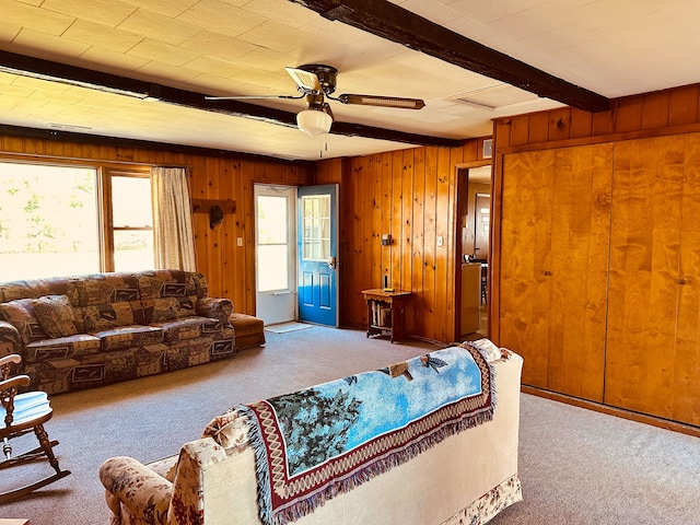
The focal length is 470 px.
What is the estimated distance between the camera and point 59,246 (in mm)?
5258

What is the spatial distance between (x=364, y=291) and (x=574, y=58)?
159 inches

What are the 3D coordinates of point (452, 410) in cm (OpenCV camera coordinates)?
(44, 64, 206)

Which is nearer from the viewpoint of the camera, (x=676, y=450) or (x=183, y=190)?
(x=676, y=450)

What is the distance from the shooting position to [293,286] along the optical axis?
7.49 meters

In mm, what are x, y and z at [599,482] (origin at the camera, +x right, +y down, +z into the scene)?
(1443, 1272, 2742)

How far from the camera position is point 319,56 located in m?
2.79

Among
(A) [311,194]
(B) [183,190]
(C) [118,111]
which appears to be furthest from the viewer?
(A) [311,194]

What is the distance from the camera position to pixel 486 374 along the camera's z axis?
7.35 feet

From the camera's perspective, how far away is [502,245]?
14.5 feet

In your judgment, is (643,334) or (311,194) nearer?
(643,334)

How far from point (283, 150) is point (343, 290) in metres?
2.20

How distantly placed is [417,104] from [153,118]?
273cm

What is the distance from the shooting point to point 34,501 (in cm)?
257

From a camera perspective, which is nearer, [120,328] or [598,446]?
[598,446]

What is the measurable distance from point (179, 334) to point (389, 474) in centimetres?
369

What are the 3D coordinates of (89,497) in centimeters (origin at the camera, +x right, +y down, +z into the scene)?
(-143, 129, 260)

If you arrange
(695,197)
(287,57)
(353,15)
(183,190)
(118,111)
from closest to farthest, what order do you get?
1. (353,15)
2. (287,57)
3. (695,197)
4. (118,111)
5. (183,190)

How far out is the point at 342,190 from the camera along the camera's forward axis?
698 cm

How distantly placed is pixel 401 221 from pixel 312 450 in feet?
16.4

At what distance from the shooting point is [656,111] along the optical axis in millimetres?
3531

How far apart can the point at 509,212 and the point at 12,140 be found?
197 inches

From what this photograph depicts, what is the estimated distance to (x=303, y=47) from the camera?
2648 mm
